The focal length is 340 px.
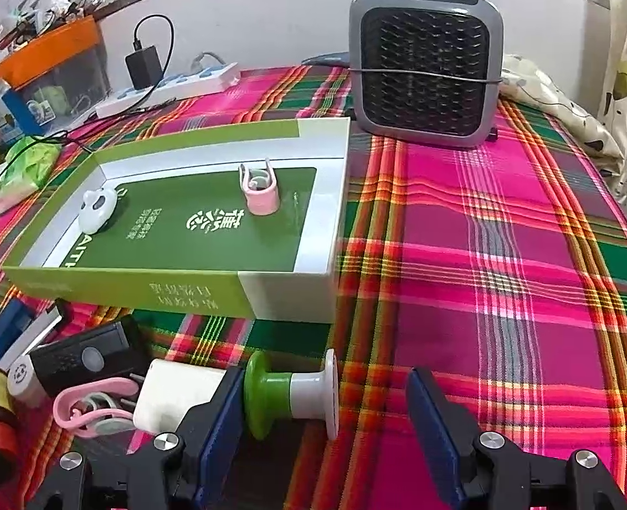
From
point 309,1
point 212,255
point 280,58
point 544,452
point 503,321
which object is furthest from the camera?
point 280,58

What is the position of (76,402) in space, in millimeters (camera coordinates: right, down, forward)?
(-115, 67, 122)

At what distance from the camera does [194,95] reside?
0.431 meters

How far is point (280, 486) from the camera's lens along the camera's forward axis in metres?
0.106

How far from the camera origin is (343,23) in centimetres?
51.5

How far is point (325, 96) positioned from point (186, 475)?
0.381 metres

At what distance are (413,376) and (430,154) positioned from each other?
199mm

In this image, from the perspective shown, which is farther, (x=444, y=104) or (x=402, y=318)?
(x=444, y=104)

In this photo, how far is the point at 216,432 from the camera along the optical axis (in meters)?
0.079

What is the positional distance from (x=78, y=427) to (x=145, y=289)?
76 mm

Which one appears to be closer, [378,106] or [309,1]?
[378,106]

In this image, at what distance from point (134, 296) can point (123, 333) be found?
0.030 meters

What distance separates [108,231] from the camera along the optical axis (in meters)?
0.227

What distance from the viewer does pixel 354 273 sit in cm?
17.4

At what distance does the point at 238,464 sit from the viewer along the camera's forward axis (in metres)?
0.113

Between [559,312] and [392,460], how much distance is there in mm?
114

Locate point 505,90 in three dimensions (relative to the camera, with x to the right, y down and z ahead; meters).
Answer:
(0.228, -0.206, 0.332)

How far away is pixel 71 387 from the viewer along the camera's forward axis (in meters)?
0.124

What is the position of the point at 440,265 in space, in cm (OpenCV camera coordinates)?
(6.7, 0.5, 17.2)

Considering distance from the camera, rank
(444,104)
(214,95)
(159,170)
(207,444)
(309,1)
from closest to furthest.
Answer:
1. (207,444)
2. (444,104)
3. (159,170)
4. (214,95)
5. (309,1)

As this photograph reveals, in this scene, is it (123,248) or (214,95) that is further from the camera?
(214,95)

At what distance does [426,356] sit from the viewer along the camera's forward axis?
13.7 centimetres

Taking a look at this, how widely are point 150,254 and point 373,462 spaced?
176 mm
